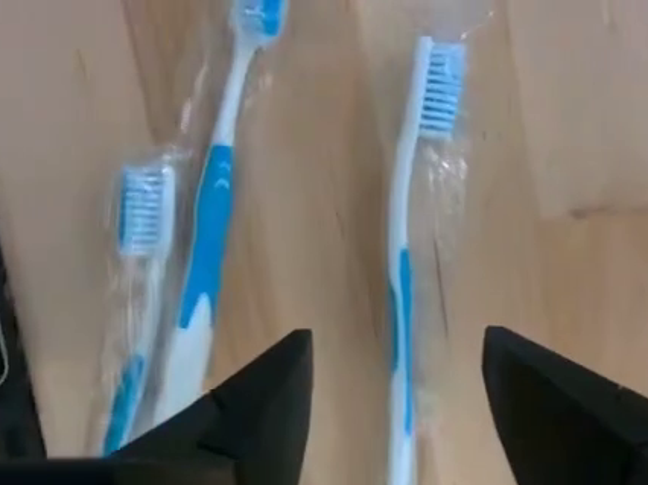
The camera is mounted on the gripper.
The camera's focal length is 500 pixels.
If the handle @ (186, 370) were nudged away from the picture's centre line, which way would it travel, left or right?
left

Someone sharing the camera's viewpoint is told to glance toward the pouched blue-and-white toothbrush @ (145, 215). With 12 o'clock straight ahead, should they glance nearer 9 o'clock or 3 o'clock?
9 o'clock

